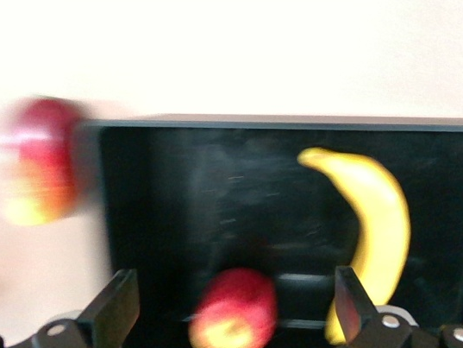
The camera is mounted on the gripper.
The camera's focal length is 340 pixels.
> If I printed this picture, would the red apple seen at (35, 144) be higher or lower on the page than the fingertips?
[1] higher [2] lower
[1]
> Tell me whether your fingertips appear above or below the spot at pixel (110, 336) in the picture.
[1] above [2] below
[1]
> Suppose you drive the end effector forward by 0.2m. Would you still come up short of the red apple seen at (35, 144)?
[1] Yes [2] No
[2]
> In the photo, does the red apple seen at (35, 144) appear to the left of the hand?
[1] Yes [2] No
[1]
